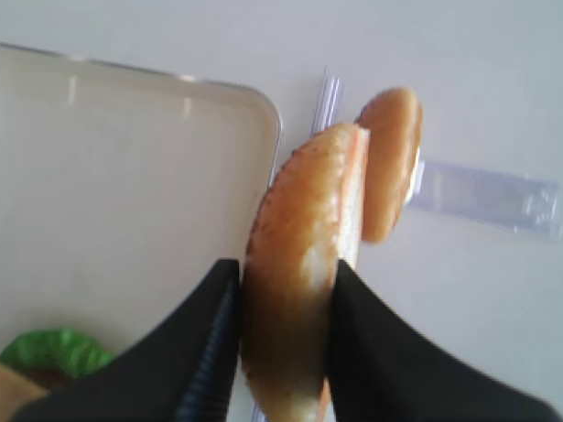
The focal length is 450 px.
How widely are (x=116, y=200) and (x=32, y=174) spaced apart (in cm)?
6.9

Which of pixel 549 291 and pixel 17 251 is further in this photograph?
pixel 17 251

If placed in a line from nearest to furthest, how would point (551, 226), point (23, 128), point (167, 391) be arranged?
1. point (167, 391)
2. point (551, 226)
3. point (23, 128)

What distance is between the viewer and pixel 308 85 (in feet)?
1.01

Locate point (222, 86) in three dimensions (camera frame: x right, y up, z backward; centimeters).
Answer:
(-4.2, 8.8, -31.5)

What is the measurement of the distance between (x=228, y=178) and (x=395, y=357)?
25.5cm

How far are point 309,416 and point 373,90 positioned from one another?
23.6cm

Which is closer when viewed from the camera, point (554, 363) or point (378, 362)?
point (378, 362)

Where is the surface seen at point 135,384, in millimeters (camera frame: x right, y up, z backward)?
(-21, -24, -64)

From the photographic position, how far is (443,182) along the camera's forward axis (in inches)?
11.73

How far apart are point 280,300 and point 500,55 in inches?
10.44

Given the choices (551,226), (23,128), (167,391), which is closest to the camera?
(167,391)

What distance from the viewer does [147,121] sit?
322mm

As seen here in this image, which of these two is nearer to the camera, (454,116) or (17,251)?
(454,116)

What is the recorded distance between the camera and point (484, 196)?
296 millimetres

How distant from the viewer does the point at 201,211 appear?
320 mm

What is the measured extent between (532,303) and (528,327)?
16 millimetres

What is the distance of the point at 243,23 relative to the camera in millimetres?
312

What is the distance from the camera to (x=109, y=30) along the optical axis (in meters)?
0.32

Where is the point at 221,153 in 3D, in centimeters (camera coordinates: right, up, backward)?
(-4.2, 4.1, -31.7)

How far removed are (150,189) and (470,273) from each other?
22.9 centimetres

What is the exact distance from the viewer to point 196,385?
0.219ft

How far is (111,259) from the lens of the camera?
0.33 metres
